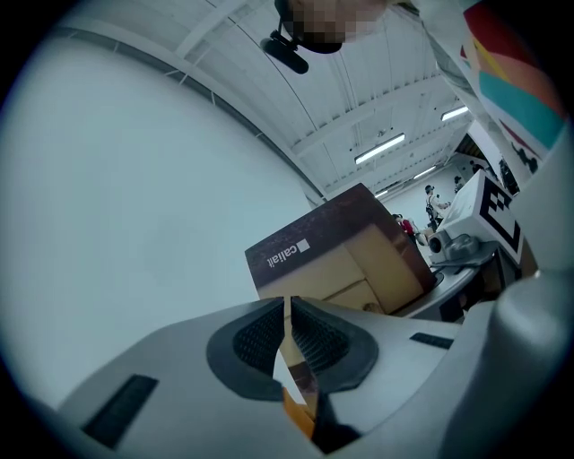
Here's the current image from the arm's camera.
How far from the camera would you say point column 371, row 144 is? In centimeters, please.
255.8 cm

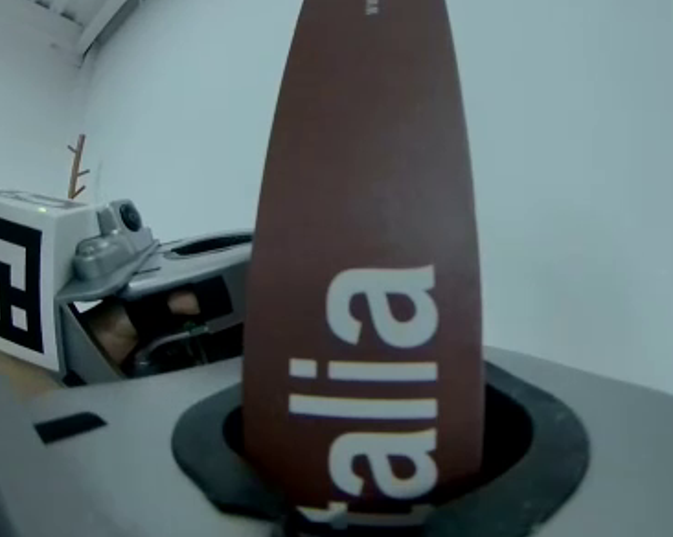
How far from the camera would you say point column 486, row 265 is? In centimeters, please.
48.4 cm

